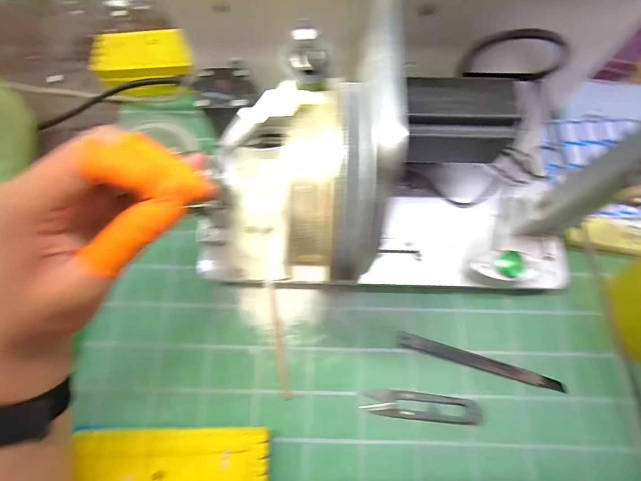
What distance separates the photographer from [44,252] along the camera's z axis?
0.555 feet

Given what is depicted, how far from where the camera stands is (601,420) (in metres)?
0.298

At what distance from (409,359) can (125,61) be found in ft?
1.404

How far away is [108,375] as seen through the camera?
310mm

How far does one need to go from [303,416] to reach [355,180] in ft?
0.794

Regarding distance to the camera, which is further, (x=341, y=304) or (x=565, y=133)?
(x=565, y=133)

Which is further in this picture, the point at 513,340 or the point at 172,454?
the point at 513,340

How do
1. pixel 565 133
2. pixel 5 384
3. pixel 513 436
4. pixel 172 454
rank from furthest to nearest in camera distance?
pixel 565 133, pixel 513 436, pixel 172 454, pixel 5 384

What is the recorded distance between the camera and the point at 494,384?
0.309m

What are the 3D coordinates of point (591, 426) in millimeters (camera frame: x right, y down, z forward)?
(237, 163, 298)

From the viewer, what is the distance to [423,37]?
0.274m

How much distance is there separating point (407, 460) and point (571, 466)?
140 millimetres

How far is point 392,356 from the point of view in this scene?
325 mm

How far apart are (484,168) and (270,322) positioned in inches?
10.43

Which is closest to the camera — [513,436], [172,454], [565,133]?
[172,454]

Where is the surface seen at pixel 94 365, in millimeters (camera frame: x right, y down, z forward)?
(-205, 114, 310)

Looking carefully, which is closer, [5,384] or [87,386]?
[5,384]

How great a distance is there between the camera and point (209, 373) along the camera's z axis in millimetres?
314

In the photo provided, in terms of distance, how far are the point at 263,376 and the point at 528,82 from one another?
358 mm

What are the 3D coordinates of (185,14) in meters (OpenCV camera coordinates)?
(-0.102, -0.170, 0.257)

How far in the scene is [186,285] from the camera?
13.33 inches

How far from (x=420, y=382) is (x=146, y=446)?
240 millimetres

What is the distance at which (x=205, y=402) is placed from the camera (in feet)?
1.008
